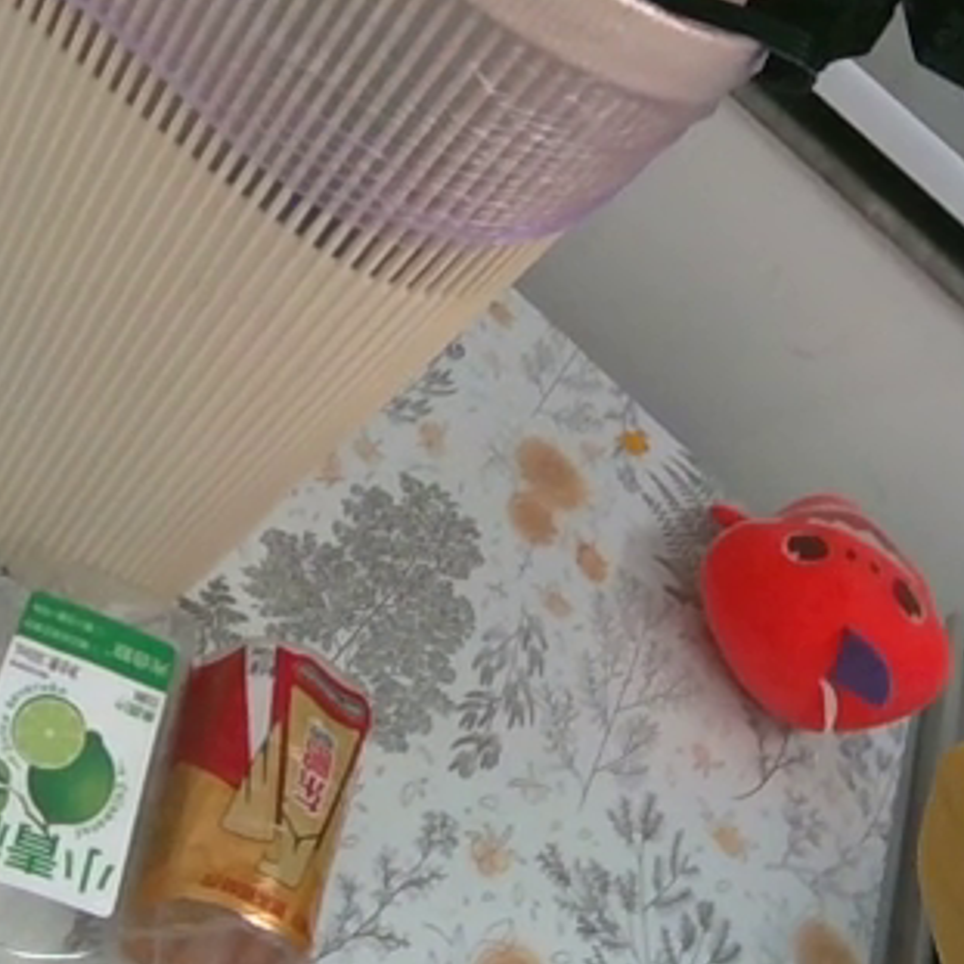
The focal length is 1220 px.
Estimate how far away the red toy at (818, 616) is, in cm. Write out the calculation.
Physical size ≈ 11.4 cm
Endpoints: (704, 628), (935, 605)
Apparent size = √((935 − 704)² + (628 − 605)²) = 232 px
Distance = focal length × physical size / apparent size = 1220 × 11.4 / 232 = 59.9 cm
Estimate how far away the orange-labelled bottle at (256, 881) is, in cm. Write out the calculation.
Physical size ≈ 5.4 cm
Endpoints: (147, 853), (324, 900)
Apparent size = √((324 − 147)² + (900 − 853)²) = 183 px
Distance = focal length × physical size / apparent size = 1220 × 5.4 / 183 = 36.0 cm
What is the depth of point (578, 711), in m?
0.554
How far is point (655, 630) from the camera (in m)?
0.624
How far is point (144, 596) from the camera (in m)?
0.427
